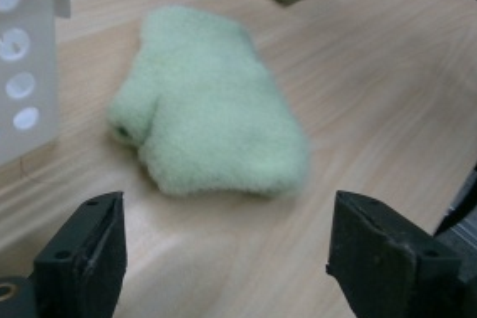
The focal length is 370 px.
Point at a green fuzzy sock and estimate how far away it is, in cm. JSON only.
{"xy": [197, 110], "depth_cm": 14.4}
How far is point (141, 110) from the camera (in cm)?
14.4
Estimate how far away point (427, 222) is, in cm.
17.6
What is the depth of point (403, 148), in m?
0.20
